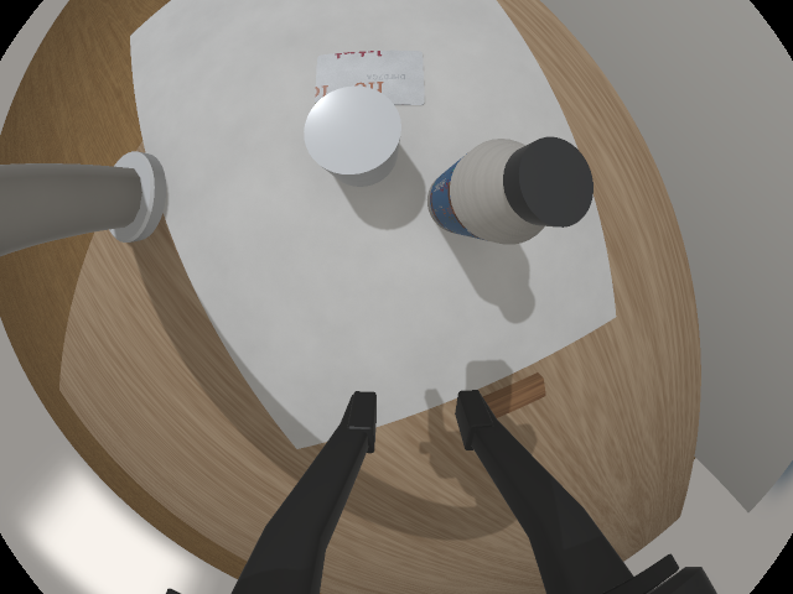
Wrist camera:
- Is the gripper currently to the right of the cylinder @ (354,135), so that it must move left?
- yes
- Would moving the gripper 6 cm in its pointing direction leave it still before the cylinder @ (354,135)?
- yes
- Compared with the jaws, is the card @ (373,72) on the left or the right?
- Pretty sure it's left.
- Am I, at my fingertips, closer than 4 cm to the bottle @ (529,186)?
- no
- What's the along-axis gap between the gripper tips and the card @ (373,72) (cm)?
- Something like 13.6 cm.
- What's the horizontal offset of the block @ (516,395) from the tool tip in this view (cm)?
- 10.6 cm to the right, roughly.
